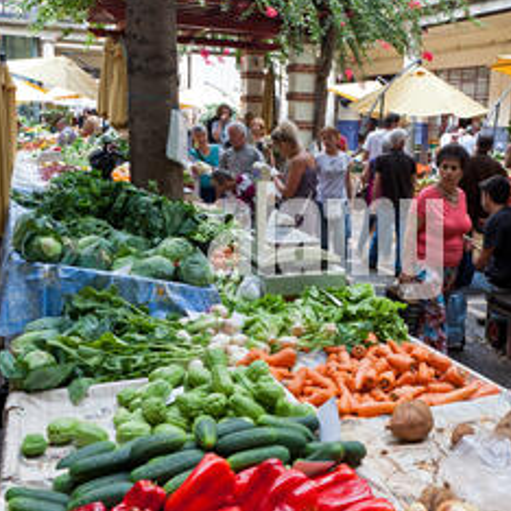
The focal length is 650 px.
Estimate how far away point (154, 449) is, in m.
2.268
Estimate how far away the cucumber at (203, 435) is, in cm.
237.5
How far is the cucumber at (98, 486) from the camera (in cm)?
213.5
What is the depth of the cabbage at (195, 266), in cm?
413.7
